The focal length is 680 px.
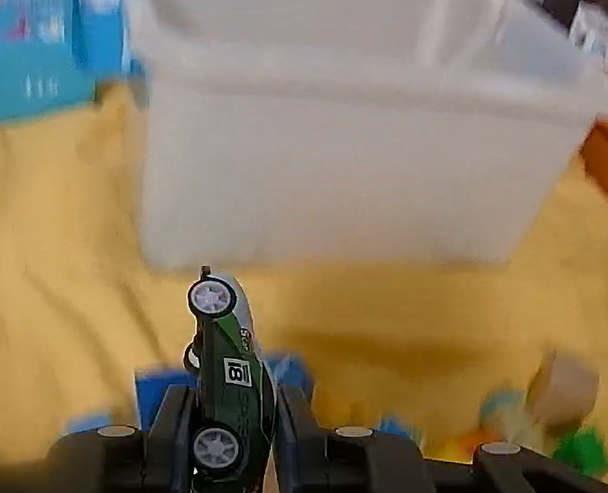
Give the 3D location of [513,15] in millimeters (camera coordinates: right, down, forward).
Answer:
(148, -159, 432)

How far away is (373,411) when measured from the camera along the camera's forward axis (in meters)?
0.307

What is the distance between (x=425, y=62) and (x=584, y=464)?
31.5 cm

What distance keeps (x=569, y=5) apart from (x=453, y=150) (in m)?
0.365

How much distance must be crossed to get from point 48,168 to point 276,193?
147mm

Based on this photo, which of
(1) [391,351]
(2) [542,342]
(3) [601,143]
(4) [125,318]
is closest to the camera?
(4) [125,318]

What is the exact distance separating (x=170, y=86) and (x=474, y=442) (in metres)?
0.212

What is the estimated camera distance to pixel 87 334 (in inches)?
11.53

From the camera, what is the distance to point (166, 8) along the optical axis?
0.399 meters

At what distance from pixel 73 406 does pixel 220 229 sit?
4.63 inches

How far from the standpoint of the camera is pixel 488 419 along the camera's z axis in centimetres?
31.2

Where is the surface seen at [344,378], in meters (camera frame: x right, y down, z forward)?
(0.020, 0.063, 0.317)

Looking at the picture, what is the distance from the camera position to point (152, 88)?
0.281 meters

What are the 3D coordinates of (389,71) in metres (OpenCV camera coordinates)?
(0.037, -0.075, 0.281)

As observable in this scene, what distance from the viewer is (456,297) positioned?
388mm

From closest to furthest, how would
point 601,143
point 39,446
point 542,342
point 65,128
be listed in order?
1. point 39,446
2. point 542,342
3. point 65,128
4. point 601,143

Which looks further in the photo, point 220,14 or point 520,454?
point 220,14

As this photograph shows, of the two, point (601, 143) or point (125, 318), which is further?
point (601, 143)

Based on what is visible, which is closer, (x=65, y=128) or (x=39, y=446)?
(x=39, y=446)

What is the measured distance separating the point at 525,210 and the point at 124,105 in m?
0.270

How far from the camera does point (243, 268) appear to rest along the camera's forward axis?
361mm

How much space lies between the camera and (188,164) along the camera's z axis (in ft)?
0.997

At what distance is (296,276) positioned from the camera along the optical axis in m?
0.368
